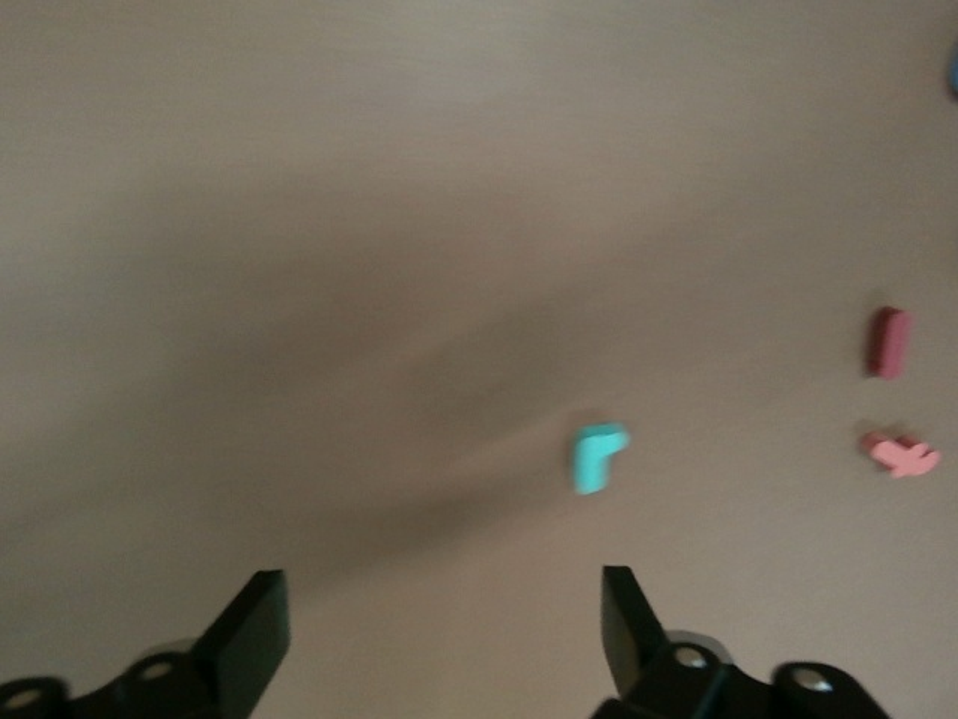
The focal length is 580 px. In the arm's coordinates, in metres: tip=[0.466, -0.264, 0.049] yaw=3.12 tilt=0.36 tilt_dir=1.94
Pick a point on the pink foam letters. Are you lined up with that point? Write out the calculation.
Pink foam letters: pixel (901, 454)
Where the gripper would land: (433, 472)
Offset right in the picture ≈ 0.194 m
Offset up in the picture ≈ -0.012 m, ignoring height (the point only appears above the landing spot because of the viewpoint)
Picture right, in the arm's axes = (cos(yaw), sin(yaw)) = (cos(3.12), sin(3.12)) = (-1.000, 0.022)
Picture up, in the arm's axes = (-sin(yaw), cos(yaw)) = (-0.022, -1.000)
Move = offset right * picture right + offset up * picture up = 0.194 * (-1.000, 0.022) + (-0.012) * (-0.022, -1.000) = (-0.194, 0.016) m
Goal = tip + move = (0.466, -0.264) + (-0.194, 0.016) = (0.272, -0.248) m
Length of the move = sqrt((-0.194)^2 + 0.016^2) = 0.195 m
Lined up (within 0.02 m)? 0.195 >= 0.02, so no
